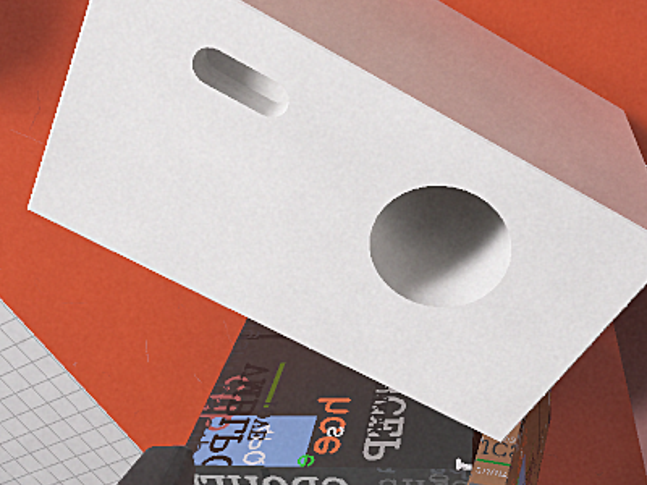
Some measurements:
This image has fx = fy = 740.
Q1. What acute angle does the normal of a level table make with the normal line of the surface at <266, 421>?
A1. 90 deg

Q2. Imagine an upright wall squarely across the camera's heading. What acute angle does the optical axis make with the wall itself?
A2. 33 deg

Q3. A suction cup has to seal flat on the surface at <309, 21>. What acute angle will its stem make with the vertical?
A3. 90 deg

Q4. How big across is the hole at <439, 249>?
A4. 30 millimeters

